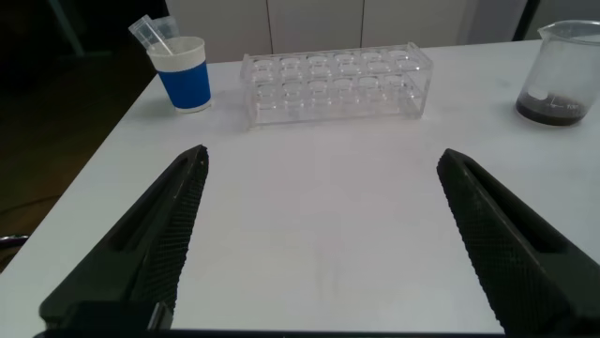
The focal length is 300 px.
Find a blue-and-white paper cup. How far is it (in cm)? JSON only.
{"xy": [180, 67], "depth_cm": 40.5}
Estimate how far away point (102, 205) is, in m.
0.322
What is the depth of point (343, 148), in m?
0.369
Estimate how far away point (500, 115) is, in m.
0.403
